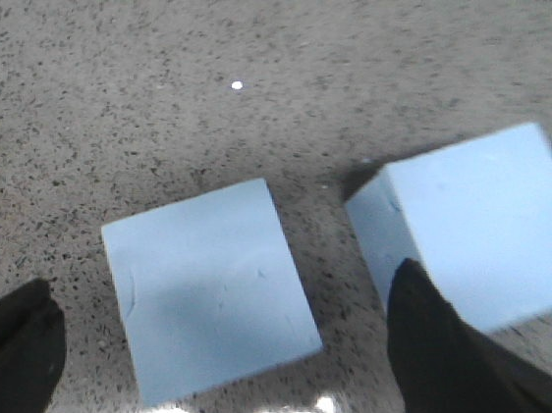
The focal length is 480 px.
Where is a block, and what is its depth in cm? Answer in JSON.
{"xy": [464, 208], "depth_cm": 16.3}
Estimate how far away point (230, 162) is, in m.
0.23
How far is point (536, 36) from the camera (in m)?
0.25
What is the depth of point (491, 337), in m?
0.21
